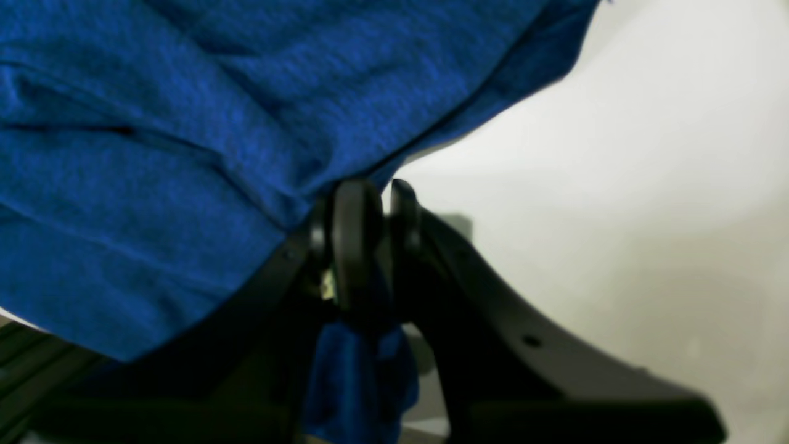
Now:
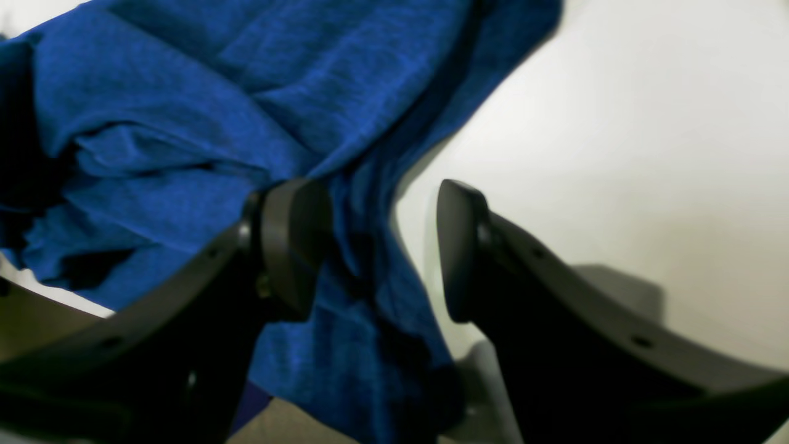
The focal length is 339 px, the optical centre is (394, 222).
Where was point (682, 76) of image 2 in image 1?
[661, 139]
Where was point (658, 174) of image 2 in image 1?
[623, 218]
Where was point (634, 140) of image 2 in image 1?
[613, 187]
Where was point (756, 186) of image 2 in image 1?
[686, 237]
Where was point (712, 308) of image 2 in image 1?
[633, 322]
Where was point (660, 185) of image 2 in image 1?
[622, 226]
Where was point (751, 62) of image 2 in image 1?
[711, 139]
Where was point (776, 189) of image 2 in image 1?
[697, 241]
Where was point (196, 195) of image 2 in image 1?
[117, 176]
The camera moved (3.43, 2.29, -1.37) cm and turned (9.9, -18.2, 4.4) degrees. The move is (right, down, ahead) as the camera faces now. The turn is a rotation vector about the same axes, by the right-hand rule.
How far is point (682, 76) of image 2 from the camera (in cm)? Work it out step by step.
In image 1: (661, 139)
Lens distortion: small
With the camera's turn undone = (661, 139) rotated by (-9.9, 18.2, -4.4) degrees = (875, 147)
Disparity in x = 875 − 682 = 193 px
Pixels from centre = 875 − 394 = 481 px
Depth = (focal length × move right − pixels from centre × move ahead) / disparity = (339 × 3.43 − 481 × (-1.37)) / 193 = (1162.77 − (-658.97)) / 193 = 1821.74 / 193 = 9.4 cm
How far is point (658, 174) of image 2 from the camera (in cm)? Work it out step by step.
In image 1: (623, 218)
Lens distortion: small
With the camera's turn undone = (623, 218) rotated by (-9.9, 18.2, -4.4) degrees = (837, 257)
Disparity in x = 837 − 658 = 179 px
Pixels from centre = 837 − 394 = 443 px
Depth = (focal length × move right − pixels from centre × move ahead) / disparity = (339 × 3.43 − 443 × (-1.37)) / 179 = (1162.77 − (-606.91)) / 179 = 1769.68 / 179 = 9.9 cm
